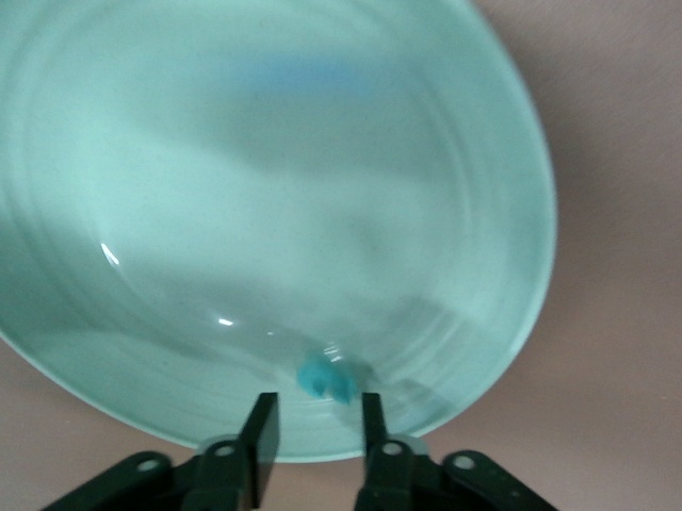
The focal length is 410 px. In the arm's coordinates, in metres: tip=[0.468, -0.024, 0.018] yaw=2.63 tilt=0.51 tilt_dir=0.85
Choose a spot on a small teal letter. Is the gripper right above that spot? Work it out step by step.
Small teal letter: pixel (325, 378)
Where the gripper would land: (322, 394)
Error right in the picture ≈ 0.001 m
Error up in the picture ≈ 0.009 m
Picture right, in the arm's axes = (cos(yaw), sin(yaw)) = (cos(2.63), sin(2.63)) = (-0.872, 0.490)
Picture up, in the arm's axes = (-sin(yaw), cos(yaw)) = (-0.490, -0.872)
Move = error right · picture right + error up · picture up = 0.001 · (-0.872, 0.490) + 0.009 · (-0.490, -0.872) = (-0.005, -0.007) m
Target = tip + move = (0.468, -0.024) + (-0.005, -0.007) = (0.463, -0.031) m
Length of the move = √((-0.005)² + (-0.007)²) = 0.009 m
Lined up (within 0.02 m)? 0.009 < 0.02, so yes
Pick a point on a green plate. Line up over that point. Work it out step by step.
Green plate: pixel (266, 192)
Where the gripper would land: (322, 394)
Error right in the picture ≈ -0.018 m
Error up in the picture ≈ 0.085 m
Picture right, in the arm's axes = (cos(yaw), sin(yaw)) = (cos(2.63), sin(2.63)) = (-0.872, 0.490)
Picture up, in the arm's axes = (-sin(yaw), cos(yaw)) = (-0.490, -0.872)
Move = error right · picture right + error up · picture up = -0.018 · (-0.872, 0.490) + 0.085 · (-0.490, -0.872) = (-0.026, -0.083) m
Target = tip + move = (0.468, -0.024) + (-0.026, -0.083) = (0.442, -0.107) m
Length of the move = √((-0.026)² + (-0.083)²) = 0.087 m
Already lined up (within 0.02 m)? 0.087 ≥ 0.02, so no
